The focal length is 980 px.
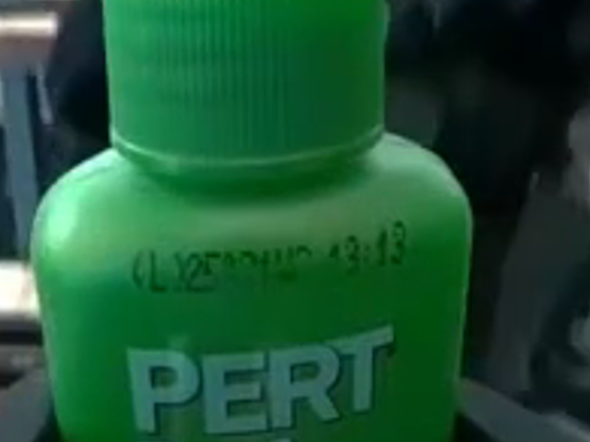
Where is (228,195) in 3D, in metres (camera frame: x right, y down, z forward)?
(-0.006, -0.002, 0.079)

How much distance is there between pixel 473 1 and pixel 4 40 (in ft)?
4.99

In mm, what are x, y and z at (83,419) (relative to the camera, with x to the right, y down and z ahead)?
(-19, 18, 86)

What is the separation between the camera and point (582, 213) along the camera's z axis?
23.4 centimetres

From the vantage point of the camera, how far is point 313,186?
8.1cm

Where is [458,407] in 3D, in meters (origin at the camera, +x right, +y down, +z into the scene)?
(0.015, 0.018, 0.097)

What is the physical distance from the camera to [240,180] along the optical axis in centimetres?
7.8

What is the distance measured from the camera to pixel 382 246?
8.1cm

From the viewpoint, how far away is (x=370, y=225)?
0.265 ft

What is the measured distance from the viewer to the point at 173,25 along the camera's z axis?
0.07 m

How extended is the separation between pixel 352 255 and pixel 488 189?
6.89 inches

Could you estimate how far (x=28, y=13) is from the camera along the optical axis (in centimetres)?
174.7

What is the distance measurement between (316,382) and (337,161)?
0.02m

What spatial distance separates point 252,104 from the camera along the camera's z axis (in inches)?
3.01

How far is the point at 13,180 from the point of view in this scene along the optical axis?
1845 mm

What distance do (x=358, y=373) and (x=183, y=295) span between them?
0.02m

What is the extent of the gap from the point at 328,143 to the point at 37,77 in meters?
1.73
